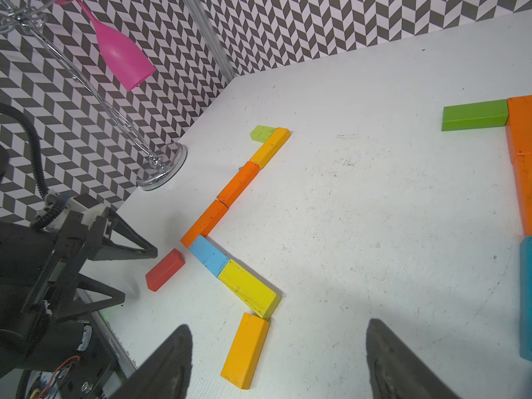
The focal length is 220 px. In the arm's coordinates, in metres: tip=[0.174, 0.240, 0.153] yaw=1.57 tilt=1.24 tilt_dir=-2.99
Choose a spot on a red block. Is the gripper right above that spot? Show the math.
Red block: pixel (165, 269)
Spot straight below the gripper: (334, 381)
Error right in the image ≈ -0.220 m
Error up in the image ≈ 0.133 m
Image right, in the arm's axes = (cos(yaw), sin(yaw)) = (cos(1.57), sin(1.57)) = (0.001, 1.000)
Image up, in the arm's axes = (-sin(yaw), cos(yaw)) = (-1.000, 0.001)
Move = error right · image right + error up · image up = -0.220 · (0.001, 1.000) + 0.133 · (-1.000, 0.001) = (-0.133, -0.220) m
New position = tip + move = (0.174, 0.240) + (-0.133, -0.220) = (0.041, 0.020) m
Distance to move = √((-0.133)² + (-0.220)²) = 0.257 m
Lined up (within 0.02 m)? 0.257 ≥ 0.02, so no
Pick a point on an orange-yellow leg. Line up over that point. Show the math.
Orange-yellow leg: pixel (246, 350)
Spot straight below the gripper: (334, 381)
Error right in the image ≈ -0.078 m
Error up in the image ≈ 0.025 m
Image right, in the arm's axes = (cos(yaw), sin(yaw)) = (cos(1.57), sin(1.57)) = (0.001, 1.000)
Image up, in the arm's axes = (-sin(yaw), cos(yaw)) = (-1.000, 0.001)
Move = error right · image right + error up · image up = -0.078 · (0.001, 1.000) + 0.025 · (-1.000, 0.001) = (-0.025, -0.078) m
New position = tip + move = (0.174, 0.240) + (-0.025, -0.078) = (0.149, 0.162) m
Distance to move = √((-0.025)² + (-0.078)²) = 0.082 m
Lined up already (within 0.02 m)? 0.082 ≥ 0.02, so no
